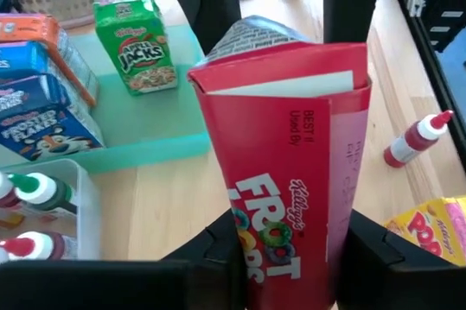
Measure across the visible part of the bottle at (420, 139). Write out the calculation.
Actual size ≈ 3.3 cm
Opposite edges: (411, 126), (427, 148)
Size in pixels = sqrt((427 - 411)^2 + (148 - 126)^2) = 27 px
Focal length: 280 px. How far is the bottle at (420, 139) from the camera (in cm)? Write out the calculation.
Depth = focal length * actual size / size in pixels = 280 * 3.3 / 27 = 34.2 cm
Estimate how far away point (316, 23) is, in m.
0.52
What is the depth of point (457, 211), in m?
0.25
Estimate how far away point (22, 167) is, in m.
0.30
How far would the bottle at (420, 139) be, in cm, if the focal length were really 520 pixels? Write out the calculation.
Depth = focal length * actual size / size in pixels = 520 * 3.3 / 27 = 63.6 cm
